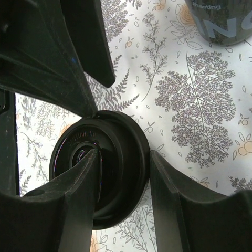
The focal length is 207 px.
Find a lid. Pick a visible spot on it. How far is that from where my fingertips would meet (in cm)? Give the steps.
Where the fingertips would meet: at (125, 154), depth ≈ 14.9 cm
Lid: at (112, 168), depth ≈ 13.7 cm
Ahead = object depth - fingertip depth = 13.7 - 14.9 = -1.2 cm
Right of the fingertips ≈ -0.9 cm
Down from the fingertips ≈ 0.7 cm
Straight-line distance = sqrt(ahead^2 + right^2 + down^2) = sqrt((-1.2)^2 + (-0.9)^2 + 0.7^2) = 1.7 cm
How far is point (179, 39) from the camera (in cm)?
25.8
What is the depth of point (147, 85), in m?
0.26
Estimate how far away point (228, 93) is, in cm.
21.7
